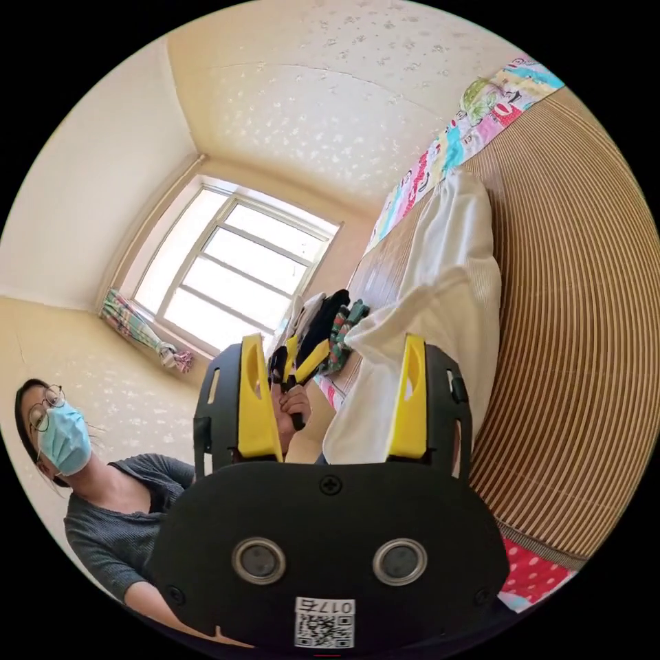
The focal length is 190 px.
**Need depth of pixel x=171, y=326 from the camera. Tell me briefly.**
The camera is separated from pixel x=171, y=326 by 162 cm.

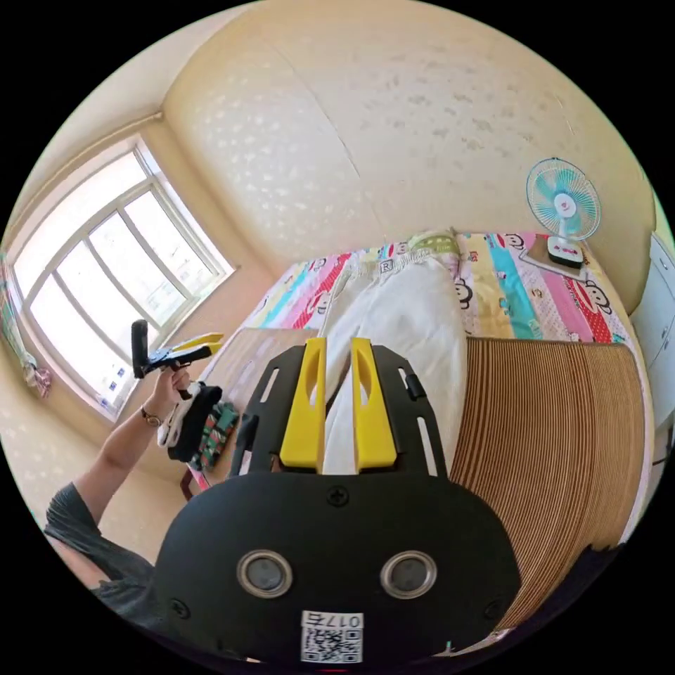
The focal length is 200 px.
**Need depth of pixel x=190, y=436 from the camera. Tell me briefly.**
The camera is separated from pixel x=190, y=436 by 55 cm.

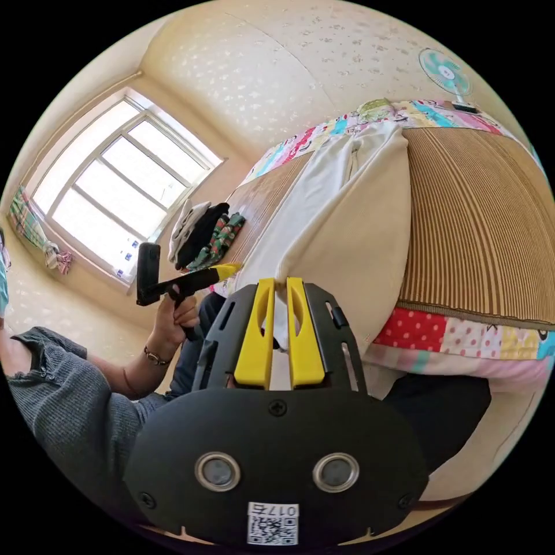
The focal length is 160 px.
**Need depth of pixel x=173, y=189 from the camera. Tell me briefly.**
The camera is separated from pixel x=173, y=189 by 141 cm.

